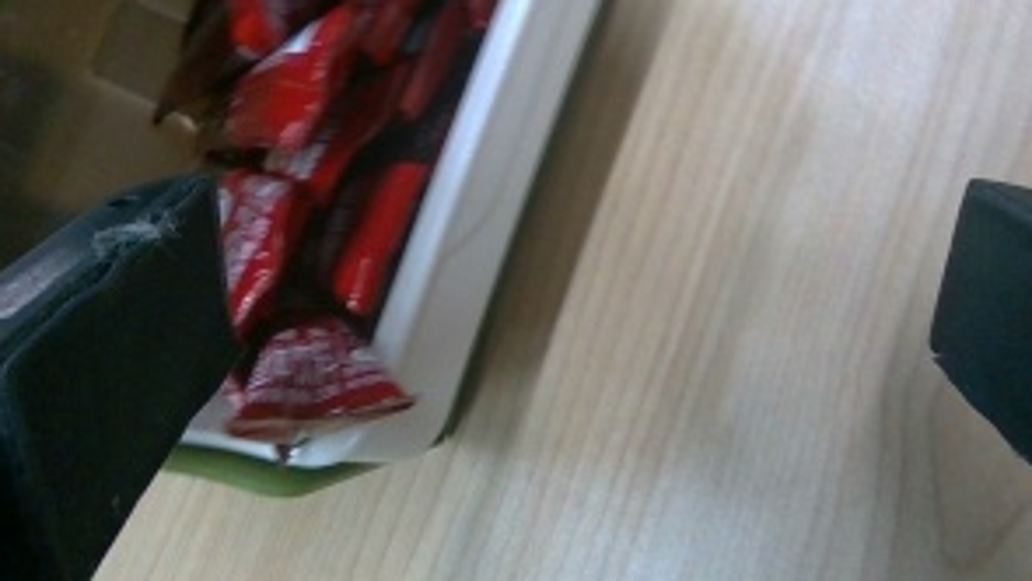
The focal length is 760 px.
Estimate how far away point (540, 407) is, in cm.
18.5
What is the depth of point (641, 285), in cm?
17.6
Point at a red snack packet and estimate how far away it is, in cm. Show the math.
Location: (316, 390)
Edge pixels: (232, 402), (376, 359)
Apparent size = √((376 - 232)² + (402 - 359)²) = 150 px
Actual size ≈ 2.4 cm
Depth = focal length · actual size / apparent size = 760 · 2.4 / 150 = 12.2 cm
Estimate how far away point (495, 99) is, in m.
0.131
